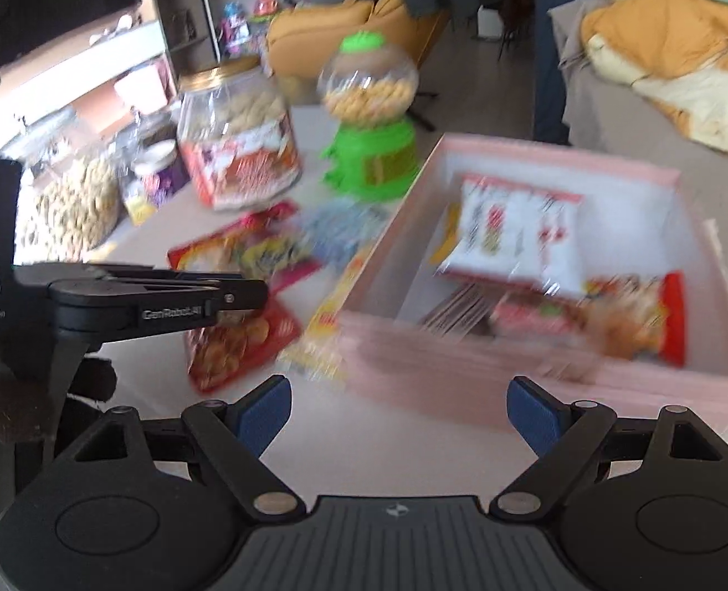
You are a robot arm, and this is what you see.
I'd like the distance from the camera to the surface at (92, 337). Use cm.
~14.1 cm
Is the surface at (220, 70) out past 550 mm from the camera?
Nope
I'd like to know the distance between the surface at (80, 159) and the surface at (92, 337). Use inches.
~26.8 in
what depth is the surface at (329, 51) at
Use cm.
~141.4 cm
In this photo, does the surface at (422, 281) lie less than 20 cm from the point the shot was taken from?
Nope
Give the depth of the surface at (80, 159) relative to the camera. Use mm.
~605 mm
